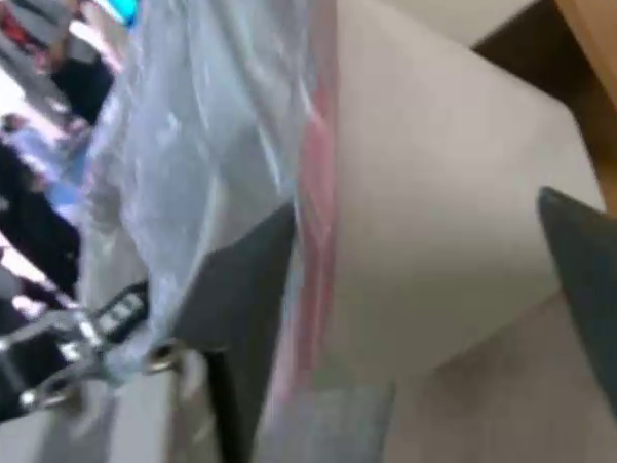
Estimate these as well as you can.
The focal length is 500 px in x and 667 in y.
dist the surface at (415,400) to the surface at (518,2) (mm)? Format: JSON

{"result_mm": 445}

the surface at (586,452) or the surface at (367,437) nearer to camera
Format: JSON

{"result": "surface at (586,452)"}

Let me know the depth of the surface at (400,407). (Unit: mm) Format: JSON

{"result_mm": 706}

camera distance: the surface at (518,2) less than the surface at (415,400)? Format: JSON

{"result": true}

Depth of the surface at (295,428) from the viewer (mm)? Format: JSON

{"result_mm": 889}

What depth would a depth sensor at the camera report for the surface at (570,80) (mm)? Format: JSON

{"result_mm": 615}

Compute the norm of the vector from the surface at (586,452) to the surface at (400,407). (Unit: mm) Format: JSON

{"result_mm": 281}

